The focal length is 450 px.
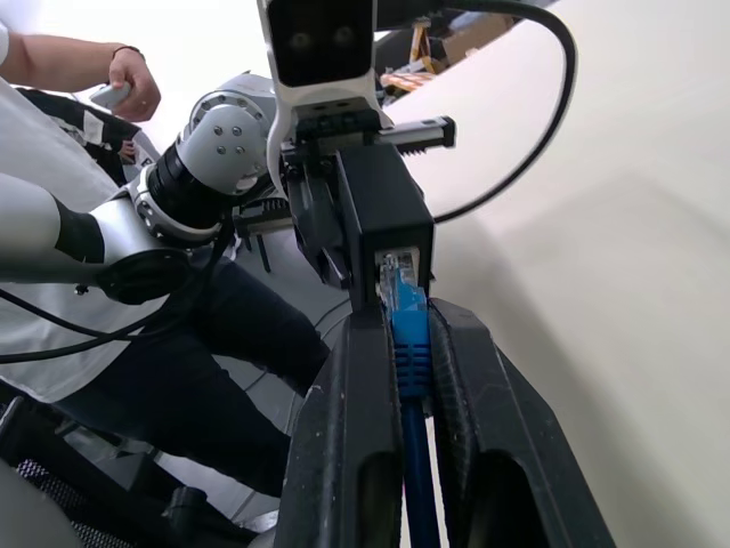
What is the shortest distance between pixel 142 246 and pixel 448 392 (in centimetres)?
28.9

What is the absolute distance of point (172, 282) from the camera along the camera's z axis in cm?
33.4

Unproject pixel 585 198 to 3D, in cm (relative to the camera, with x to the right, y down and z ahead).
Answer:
(14.7, -4.9, 29.1)

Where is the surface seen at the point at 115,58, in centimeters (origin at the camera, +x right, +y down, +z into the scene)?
(-38.6, -34.1, 70.6)

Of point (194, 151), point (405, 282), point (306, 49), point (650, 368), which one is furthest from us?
point (194, 151)

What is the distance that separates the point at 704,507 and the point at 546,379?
2.99 inches

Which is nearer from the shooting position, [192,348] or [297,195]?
[297,195]

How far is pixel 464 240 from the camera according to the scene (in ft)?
1.06

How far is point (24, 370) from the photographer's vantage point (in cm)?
56.3

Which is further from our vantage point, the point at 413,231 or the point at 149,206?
the point at 149,206

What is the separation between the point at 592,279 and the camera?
0.799ft

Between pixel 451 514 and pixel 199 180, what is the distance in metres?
0.26

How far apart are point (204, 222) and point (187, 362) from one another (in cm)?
45.6

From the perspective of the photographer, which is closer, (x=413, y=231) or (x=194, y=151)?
(x=413, y=231)

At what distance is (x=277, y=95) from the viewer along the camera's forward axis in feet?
0.60

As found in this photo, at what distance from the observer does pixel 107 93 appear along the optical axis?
689mm

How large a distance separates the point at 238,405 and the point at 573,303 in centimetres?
65.6

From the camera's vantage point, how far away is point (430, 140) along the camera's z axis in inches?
8.89

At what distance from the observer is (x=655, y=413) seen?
0.590 ft

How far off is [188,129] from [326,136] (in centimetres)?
13.5

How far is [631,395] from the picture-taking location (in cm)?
19.0

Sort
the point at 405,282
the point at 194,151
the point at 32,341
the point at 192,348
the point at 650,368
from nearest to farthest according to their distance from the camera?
the point at 405,282 → the point at 650,368 → the point at 194,151 → the point at 32,341 → the point at 192,348

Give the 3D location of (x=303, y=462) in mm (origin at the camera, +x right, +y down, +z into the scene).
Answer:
(-7, 25, 60)
